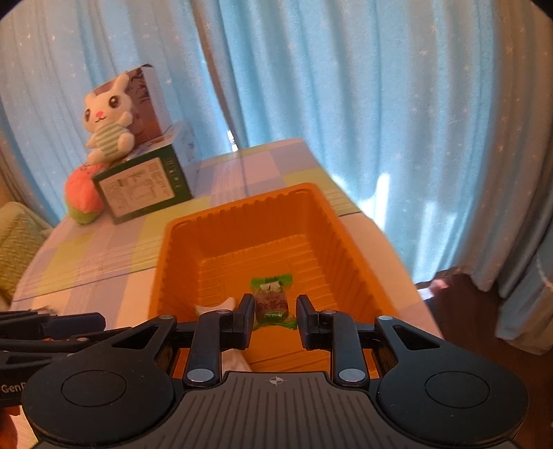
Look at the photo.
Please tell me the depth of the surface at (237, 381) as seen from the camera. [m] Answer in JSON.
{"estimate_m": 0.06}
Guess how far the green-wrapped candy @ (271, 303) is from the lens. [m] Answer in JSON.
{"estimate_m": 0.14}
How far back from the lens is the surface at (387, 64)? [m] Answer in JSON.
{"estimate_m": 0.54}
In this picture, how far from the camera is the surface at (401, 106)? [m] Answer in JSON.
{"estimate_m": 0.62}
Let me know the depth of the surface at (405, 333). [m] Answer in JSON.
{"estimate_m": 0.08}
